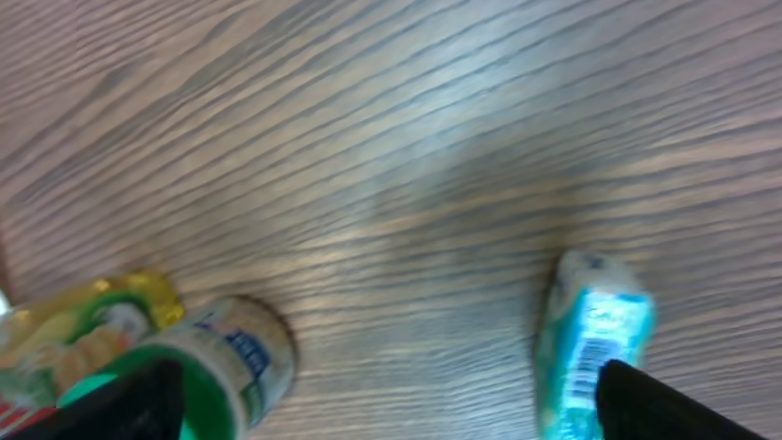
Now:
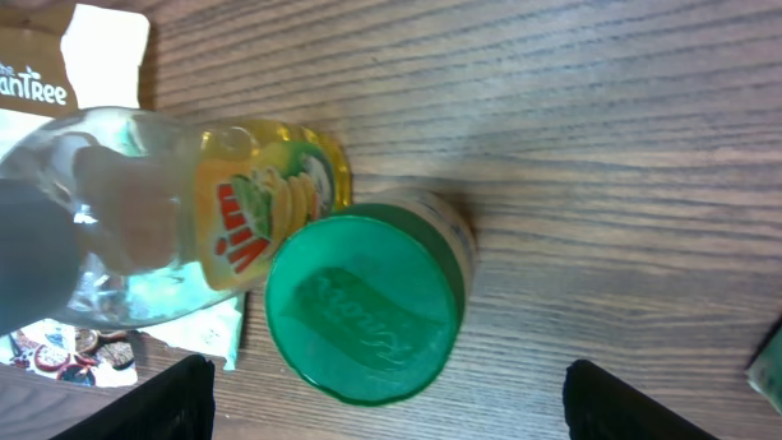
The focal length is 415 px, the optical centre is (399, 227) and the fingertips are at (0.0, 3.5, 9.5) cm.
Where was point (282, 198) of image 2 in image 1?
[68, 362]
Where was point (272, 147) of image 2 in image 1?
[53, 320]
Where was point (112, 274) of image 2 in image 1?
out of view
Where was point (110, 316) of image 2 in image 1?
out of view
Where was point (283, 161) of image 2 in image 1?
[68, 328]
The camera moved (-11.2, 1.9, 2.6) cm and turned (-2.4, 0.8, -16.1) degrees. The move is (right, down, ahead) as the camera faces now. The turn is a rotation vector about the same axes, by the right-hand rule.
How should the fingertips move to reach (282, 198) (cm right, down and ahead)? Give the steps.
Same point in image 1: (68, 362)
Lens distortion: small
Corrected for the turn = (68, 362) rotated by (2.4, -0.8, 16.1) degrees = (39, 247)
Shift in x = 39 − 282 = -243 px
Pixels from centre = 39 − 399 = -360 px
Depth = (focal length × move right − pixels from centre × move ahead) ÷ shift = (415 × (-11.2) − (-360) × 2.6) ÷ (-243) = (-4648 − (-936)) ÷ (-243) = -3712 ÷ (-243) = 15.3 cm
Right of the camera = (x − centre x) × depth ÷ focal length = (282 − 399) × 15.3 ÷ 415 = -4.3 cm
Down from the camera = (y − centre y) × depth ÷ focal length = (198 − 227) × 15.3 ÷ 415 = -1.1 cm
From the fingertips = (right, down, depth) − fingertips = (-4.3, -1.1, 15.3) − (0.0, 3.5, 9.5) = (-4.3, -4.6, 5.8) cm
Between the fingers? no
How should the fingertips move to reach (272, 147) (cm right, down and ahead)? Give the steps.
Same point in image 1: (53, 320)
Lens distortion: small
Corrected for the turn = (53, 320) rotated by (2.4, -0.8, 16.1) degrees = (34, 202)
Shift in x = 34 − 272 = -238 px
Pixels from centre = 34 − 399 = -365 px
Depth = (focal length × move right − pixels from centre × move ahead) ÷ shift = (415 × (-11.2) − (-365) × 2.6) ÷ (-238) = (-4648 − (-949)) ÷ (-238) = -3699 ÷ (-238) = 15.5 cm
Right of the camera = (x − centre x) × depth ÷ focal length = (272 − 399) × 15.5 ÷ 415 = -4.7 cm
Down from the camera = (y − centre y) × depth ÷ focal length = (147 − 227) × 15.5 ÷ 415 = -3.0 cm
From the fingertips = (right, down, depth) − fingertips = (-4.7, -3.0, 15.5) − (0.0, 3.5, 9.5) = (-4.7, -6.5, 6.0) cm
Between the fingers? no
